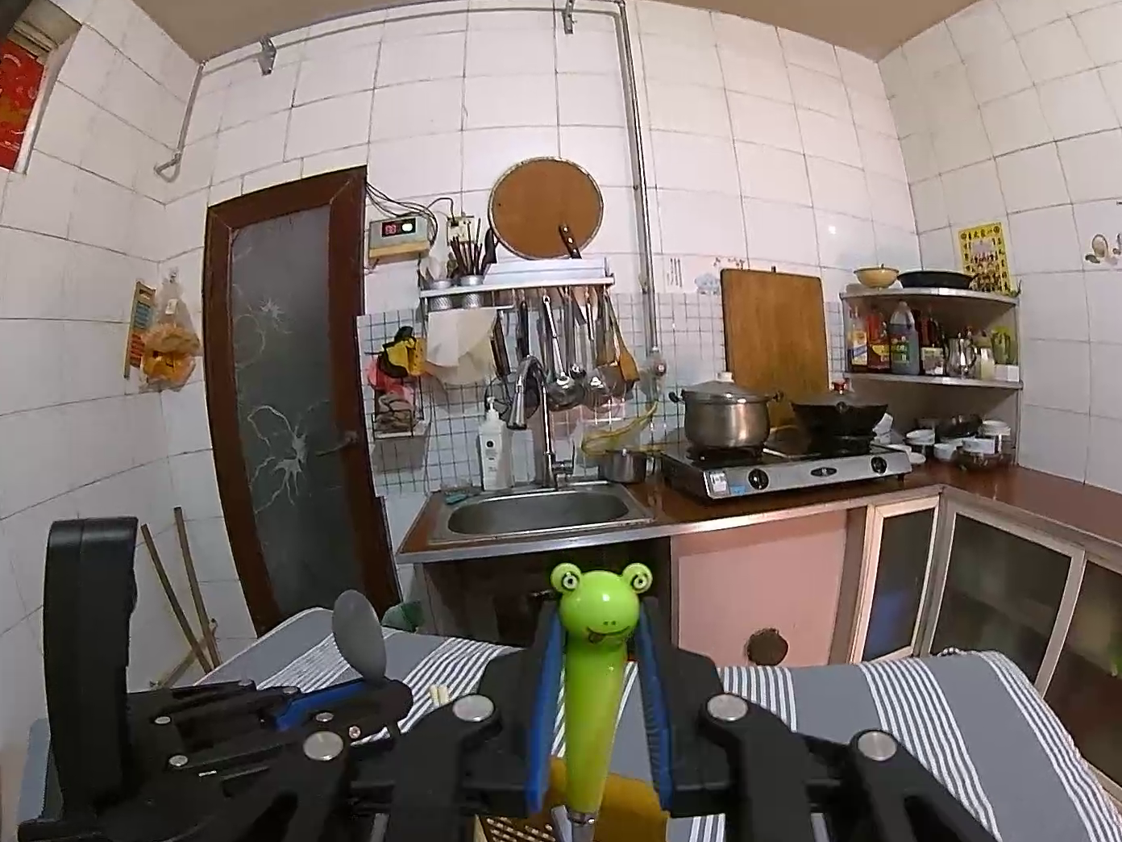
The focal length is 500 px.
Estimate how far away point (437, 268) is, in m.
1.382
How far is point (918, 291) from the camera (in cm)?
139.9
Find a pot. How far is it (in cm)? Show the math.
Pixel: (726, 415)
Opposite edges: (717, 378), (743, 448)
Size in the image = sqrt((743 - 717)**2 + (448 - 378)**2) = 75 px
Real size ~ 20.5 cm
Distance = focal length * real size / size in the image = 500 * 20.5 / 75 = 136.7 cm
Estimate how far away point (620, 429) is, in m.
1.582
